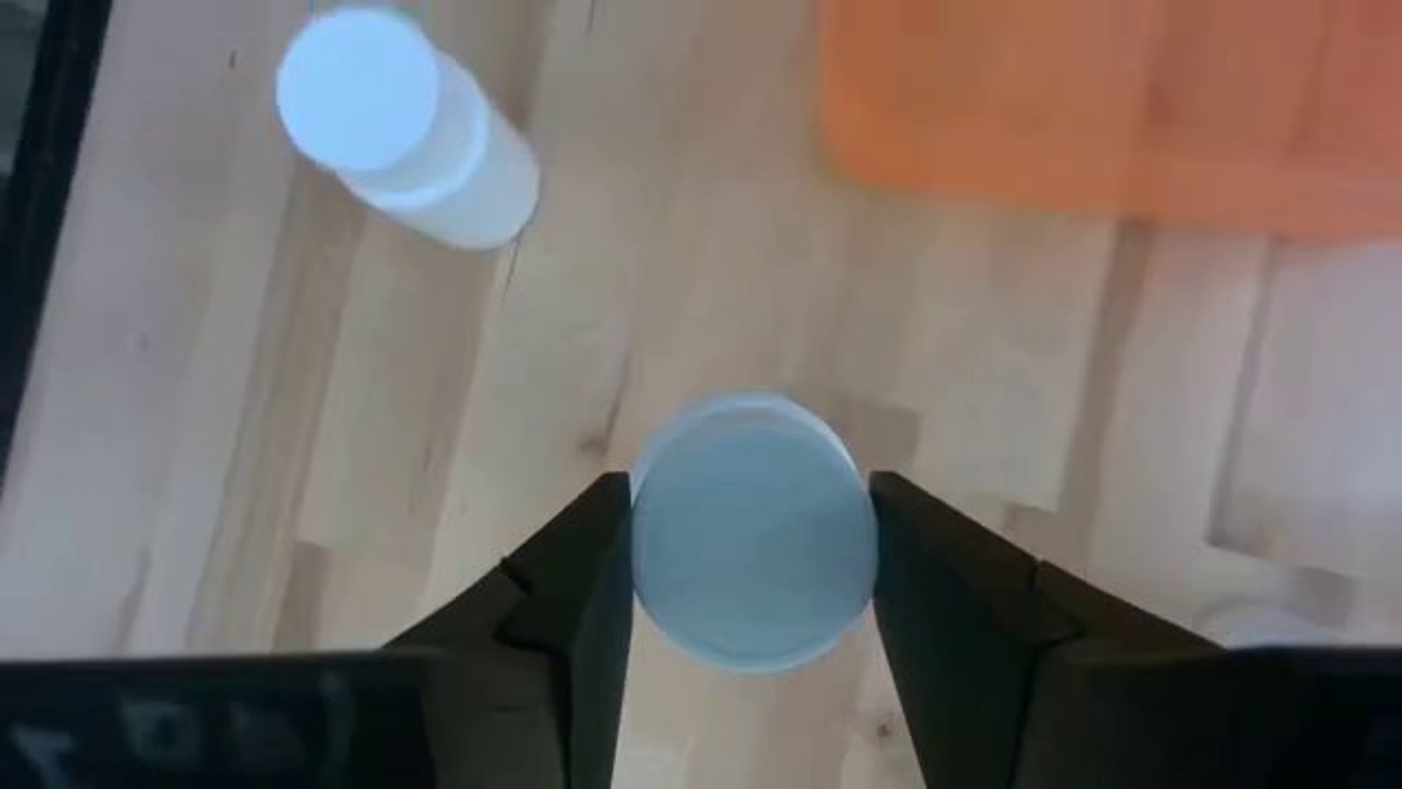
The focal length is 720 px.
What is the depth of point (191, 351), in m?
0.223
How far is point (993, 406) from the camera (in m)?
0.209
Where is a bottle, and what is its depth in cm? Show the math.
Location: (391, 119)
Edges: (355, 193), (466, 68)
Apparent span = √((466 − 355)² + (193 − 68)²) = 167 px
Physical span ≈ 3.7 cm
Distance = focal length × physical span ÷ apparent span = 720 × 3.7 ÷ 167 = 16.0 cm
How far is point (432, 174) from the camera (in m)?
0.159
